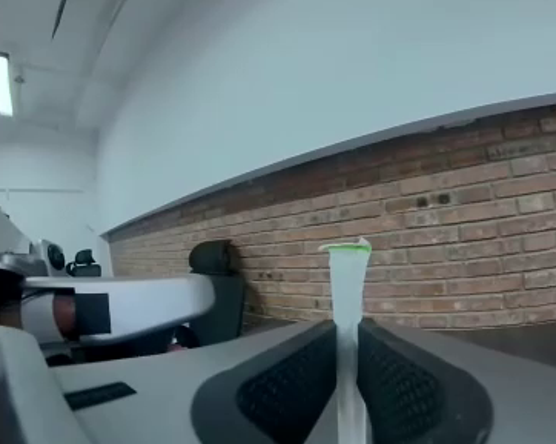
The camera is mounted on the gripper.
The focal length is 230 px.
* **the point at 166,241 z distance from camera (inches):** 72.6
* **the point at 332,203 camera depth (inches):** 32.3
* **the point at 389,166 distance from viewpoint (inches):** 26.2
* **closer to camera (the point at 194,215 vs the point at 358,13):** point at 358,13
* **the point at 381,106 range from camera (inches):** 21.6
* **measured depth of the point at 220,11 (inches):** 43.6
